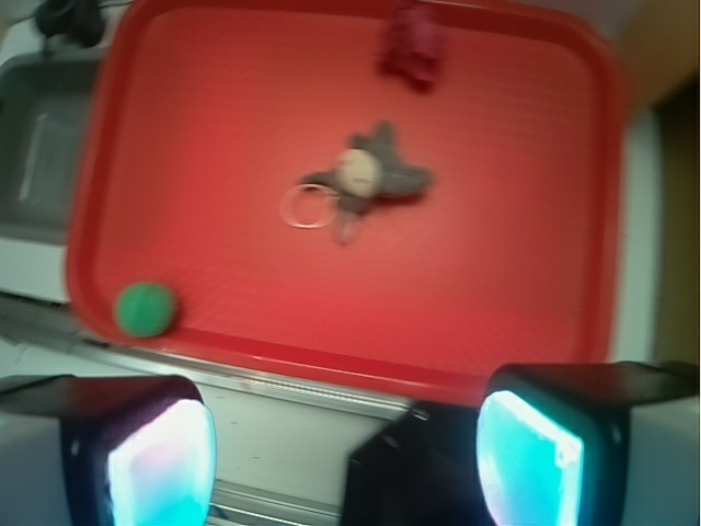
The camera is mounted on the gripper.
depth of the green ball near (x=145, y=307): 0.256 meters
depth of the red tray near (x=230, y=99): 0.294 meters
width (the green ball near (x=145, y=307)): 0.042 meters
